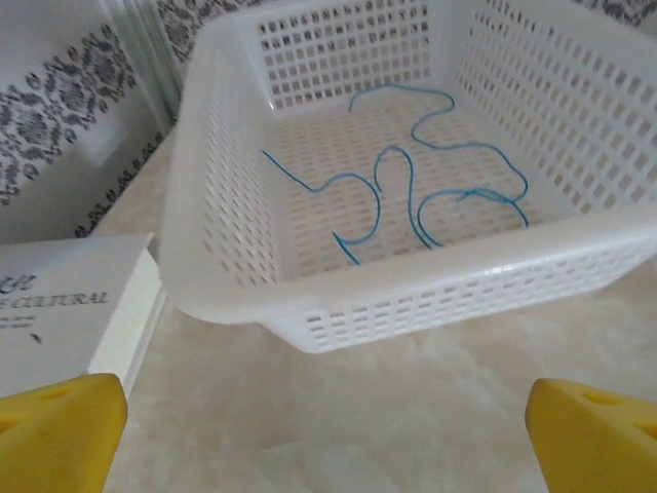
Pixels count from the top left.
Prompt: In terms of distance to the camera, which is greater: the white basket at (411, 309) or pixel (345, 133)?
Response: pixel (345, 133)

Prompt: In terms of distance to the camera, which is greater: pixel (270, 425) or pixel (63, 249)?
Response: pixel (63, 249)

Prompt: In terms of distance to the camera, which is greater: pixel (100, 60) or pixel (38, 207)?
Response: pixel (100, 60)

